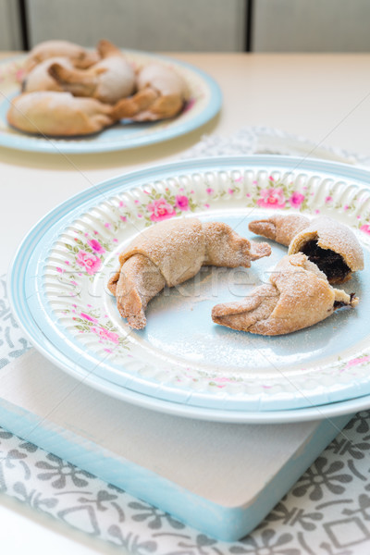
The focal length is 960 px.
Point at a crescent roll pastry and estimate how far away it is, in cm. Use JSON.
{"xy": [175, 261], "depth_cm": 59.4}
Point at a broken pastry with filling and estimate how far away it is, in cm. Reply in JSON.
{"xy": [284, 301], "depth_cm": 55.7}
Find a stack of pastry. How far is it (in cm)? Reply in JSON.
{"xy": [91, 90], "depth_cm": 89.5}
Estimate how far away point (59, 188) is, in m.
0.769
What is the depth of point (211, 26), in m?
1.207
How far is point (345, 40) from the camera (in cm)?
119.3
